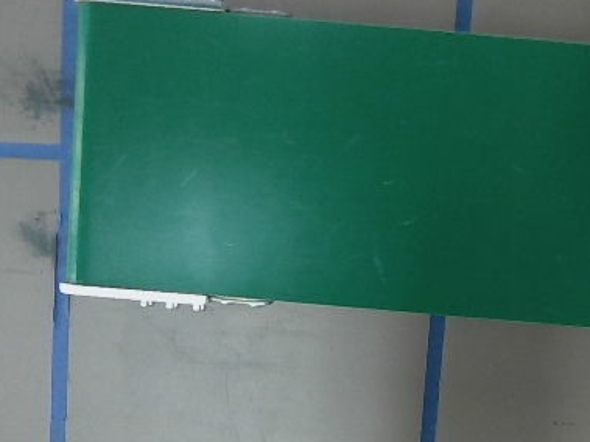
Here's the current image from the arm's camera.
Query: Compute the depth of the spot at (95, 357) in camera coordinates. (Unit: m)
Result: Approximately 0.473 meters
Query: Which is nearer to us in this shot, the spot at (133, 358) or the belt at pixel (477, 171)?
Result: The belt at pixel (477, 171)
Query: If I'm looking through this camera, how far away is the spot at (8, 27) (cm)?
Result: Approximately 47.5 centimeters
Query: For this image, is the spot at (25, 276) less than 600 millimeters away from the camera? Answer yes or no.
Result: Yes
